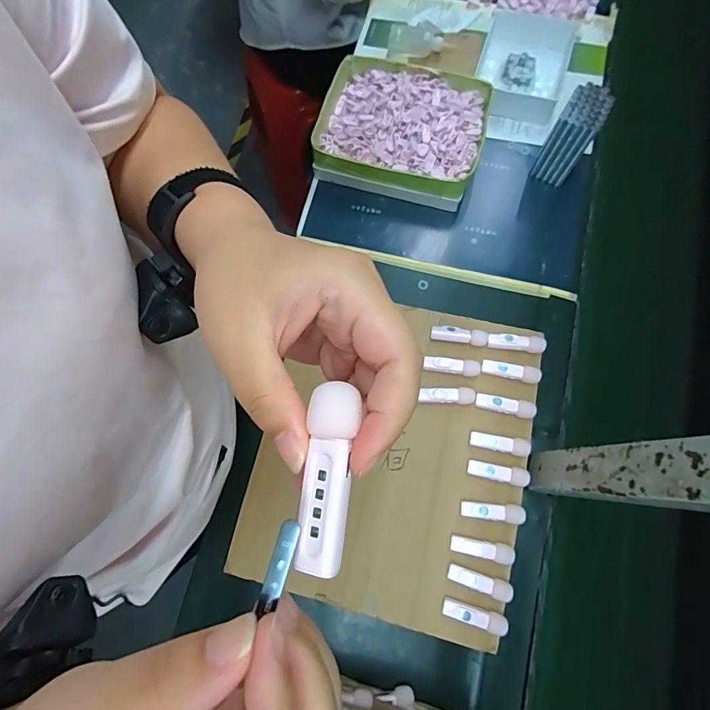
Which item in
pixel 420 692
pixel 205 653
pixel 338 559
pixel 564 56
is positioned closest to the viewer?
pixel 205 653

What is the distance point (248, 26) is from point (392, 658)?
1.188 metres

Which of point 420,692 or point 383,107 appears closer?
point 420,692

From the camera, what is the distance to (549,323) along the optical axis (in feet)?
1.959

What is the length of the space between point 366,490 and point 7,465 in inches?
14.46

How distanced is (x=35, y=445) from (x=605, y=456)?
15.51 inches

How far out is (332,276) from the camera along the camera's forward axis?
0.516 feet

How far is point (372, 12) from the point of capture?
776 mm

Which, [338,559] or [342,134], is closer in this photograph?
[338,559]

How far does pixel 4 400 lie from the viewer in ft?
0.586

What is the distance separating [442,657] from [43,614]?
0.461 metres

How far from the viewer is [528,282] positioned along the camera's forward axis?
24.27 inches

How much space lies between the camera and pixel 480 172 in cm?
66.3

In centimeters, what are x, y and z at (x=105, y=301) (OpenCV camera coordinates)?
(-12.3, -2.6, 21.0)

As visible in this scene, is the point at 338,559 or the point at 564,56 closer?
the point at 338,559

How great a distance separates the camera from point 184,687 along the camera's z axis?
0.115m

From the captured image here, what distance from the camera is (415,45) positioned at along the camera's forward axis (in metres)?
0.704

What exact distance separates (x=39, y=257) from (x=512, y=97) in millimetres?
686

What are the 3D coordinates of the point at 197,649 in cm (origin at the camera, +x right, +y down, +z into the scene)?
(-4.4, 8.2, 12.1)

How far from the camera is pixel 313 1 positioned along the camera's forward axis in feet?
2.754

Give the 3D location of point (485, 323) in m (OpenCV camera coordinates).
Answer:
(0.157, -0.038, 0.533)

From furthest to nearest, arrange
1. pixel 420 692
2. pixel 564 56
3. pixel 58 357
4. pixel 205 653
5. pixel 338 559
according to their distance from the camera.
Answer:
pixel 564 56 > pixel 420 692 > pixel 58 357 > pixel 338 559 > pixel 205 653
